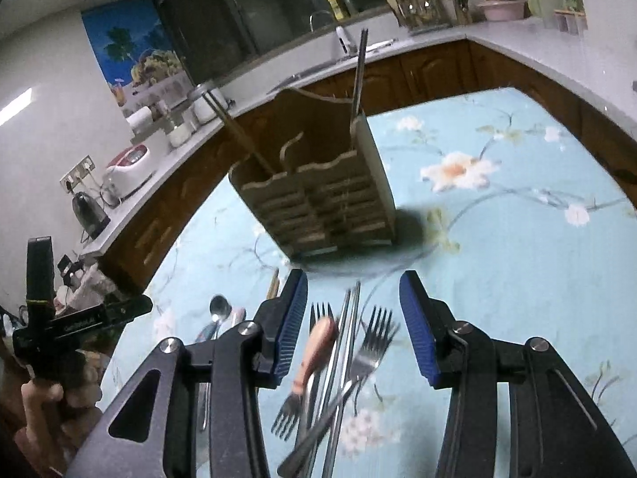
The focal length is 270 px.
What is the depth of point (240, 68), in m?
1.834
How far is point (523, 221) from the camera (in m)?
0.241
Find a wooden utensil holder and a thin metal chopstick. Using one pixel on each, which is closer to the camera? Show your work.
Wooden utensil holder: pixel (328, 199), depth ≈ 27.3 cm
Thin metal chopstick: pixel (352, 323), depth ≈ 23.6 cm
Compare the depths: 23.6 < 27.3
Answer: thin metal chopstick
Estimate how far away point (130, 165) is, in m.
1.000
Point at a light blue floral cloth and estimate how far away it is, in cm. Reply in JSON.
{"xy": [515, 229], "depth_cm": 23.9}
